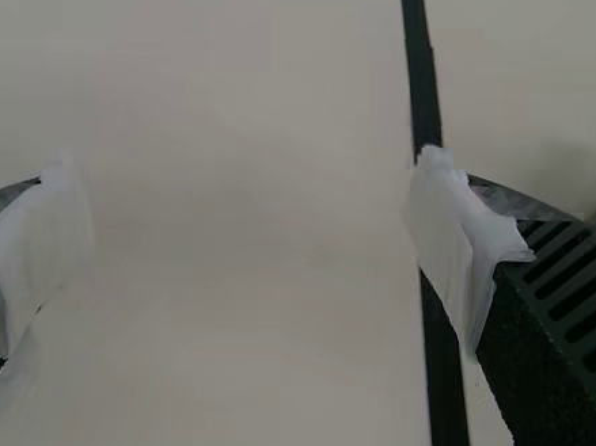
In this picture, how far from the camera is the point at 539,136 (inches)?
Its depth is about 13.4 inches.
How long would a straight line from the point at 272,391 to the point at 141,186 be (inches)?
I'd say 4.9 inches.
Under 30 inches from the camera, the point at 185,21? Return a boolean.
True
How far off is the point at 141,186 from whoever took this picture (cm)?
About 28.2 centimeters.
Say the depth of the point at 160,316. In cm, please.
I'd estimate 25.1 centimeters.
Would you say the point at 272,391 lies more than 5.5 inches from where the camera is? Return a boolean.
True
